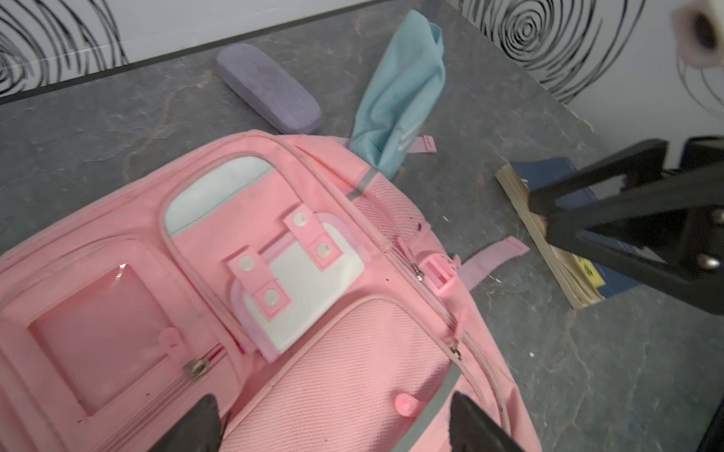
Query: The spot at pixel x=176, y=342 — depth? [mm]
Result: Approximately 201 millimetres
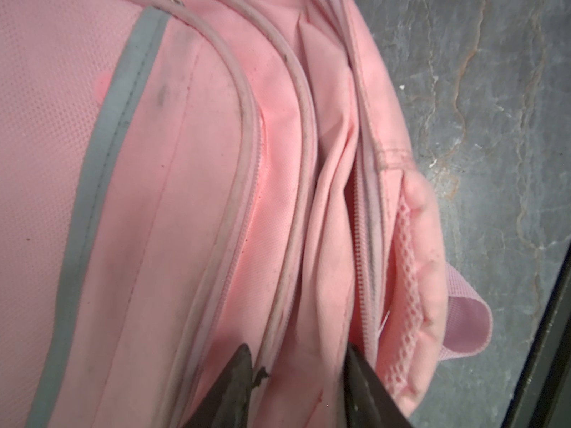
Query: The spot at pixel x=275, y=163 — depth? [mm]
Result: Approximately 99 millimetres
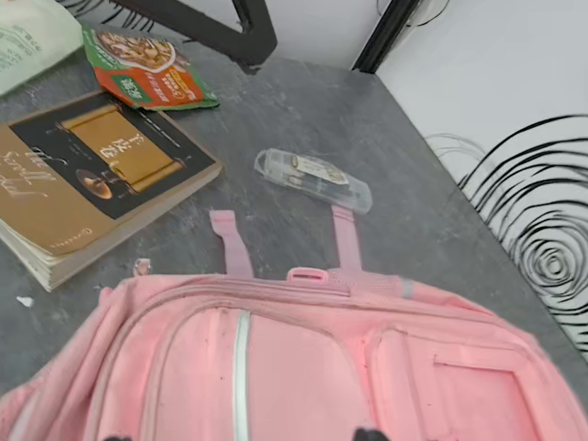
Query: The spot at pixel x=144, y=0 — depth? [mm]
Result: Approximately 179 millimetres
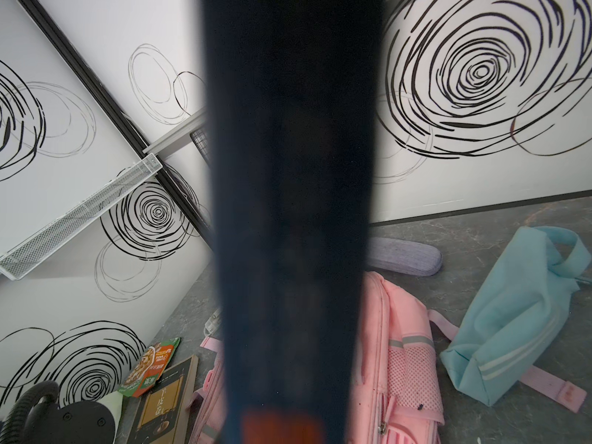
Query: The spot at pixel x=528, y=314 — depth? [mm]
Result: Approximately 289 millimetres
